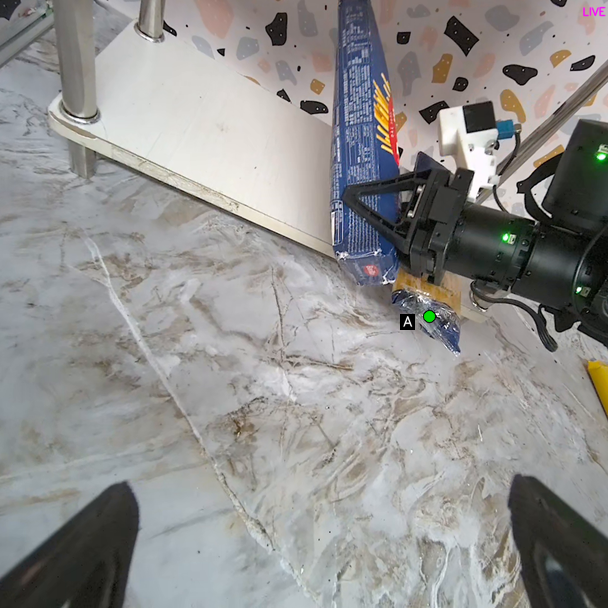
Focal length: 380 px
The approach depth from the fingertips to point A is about 27 centimetres.
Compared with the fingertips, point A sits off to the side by 11 centimetres to the right.
